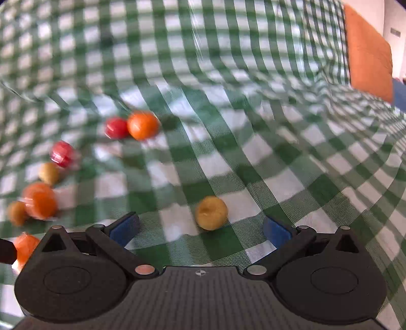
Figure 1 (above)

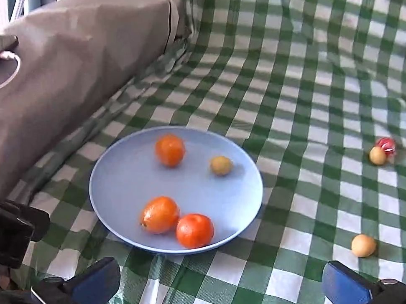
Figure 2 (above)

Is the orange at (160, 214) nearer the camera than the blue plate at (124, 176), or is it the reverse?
the orange
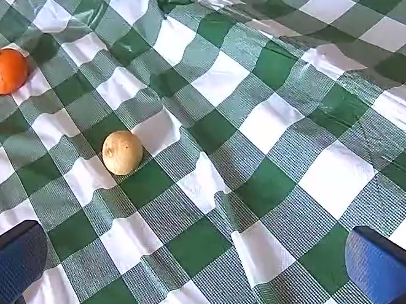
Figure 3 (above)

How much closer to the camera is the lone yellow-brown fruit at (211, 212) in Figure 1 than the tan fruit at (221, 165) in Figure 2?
23.7 centimeters
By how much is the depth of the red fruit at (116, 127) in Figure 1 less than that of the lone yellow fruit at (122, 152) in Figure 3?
5.3 centimeters
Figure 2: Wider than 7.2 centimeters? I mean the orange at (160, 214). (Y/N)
N
